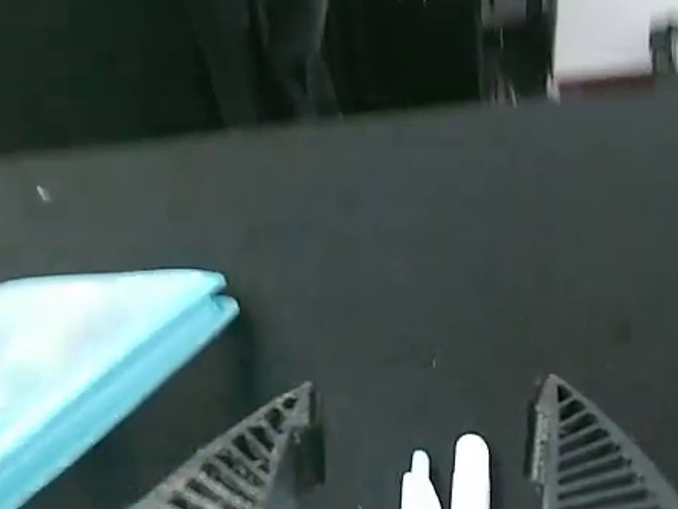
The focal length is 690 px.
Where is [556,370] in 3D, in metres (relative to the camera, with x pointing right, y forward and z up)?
(0.086, 0.263, -0.046)

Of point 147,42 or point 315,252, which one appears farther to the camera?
point 147,42

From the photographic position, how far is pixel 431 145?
0.406m

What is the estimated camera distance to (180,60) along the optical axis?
0.709 meters

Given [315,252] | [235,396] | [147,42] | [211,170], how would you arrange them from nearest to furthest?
[235,396], [315,252], [211,170], [147,42]

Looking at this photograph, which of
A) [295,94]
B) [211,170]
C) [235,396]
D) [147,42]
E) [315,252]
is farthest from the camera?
[295,94]

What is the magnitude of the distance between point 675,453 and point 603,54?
1.673 metres

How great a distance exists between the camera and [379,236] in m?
0.350

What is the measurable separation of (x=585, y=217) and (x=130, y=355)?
0.216 metres

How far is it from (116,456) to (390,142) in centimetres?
23.4

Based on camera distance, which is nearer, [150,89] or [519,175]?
[519,175]

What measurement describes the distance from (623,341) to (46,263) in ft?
0.972

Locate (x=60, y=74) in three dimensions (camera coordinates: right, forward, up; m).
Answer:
(-0.266, 0.705, 0.172)

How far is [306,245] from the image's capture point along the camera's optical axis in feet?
1.164

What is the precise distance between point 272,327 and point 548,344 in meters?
0.123

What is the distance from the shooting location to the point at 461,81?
1.679 meters

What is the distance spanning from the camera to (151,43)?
0.696 m

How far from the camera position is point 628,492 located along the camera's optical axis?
9.1cm

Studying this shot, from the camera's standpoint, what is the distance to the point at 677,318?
0.270 m

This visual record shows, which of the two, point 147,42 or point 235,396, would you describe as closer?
point 235,396

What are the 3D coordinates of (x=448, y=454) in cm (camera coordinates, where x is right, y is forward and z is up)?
(4.0, 24.5, -7.3)

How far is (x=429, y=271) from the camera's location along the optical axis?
12.68 inches

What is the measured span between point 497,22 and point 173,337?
1598mm
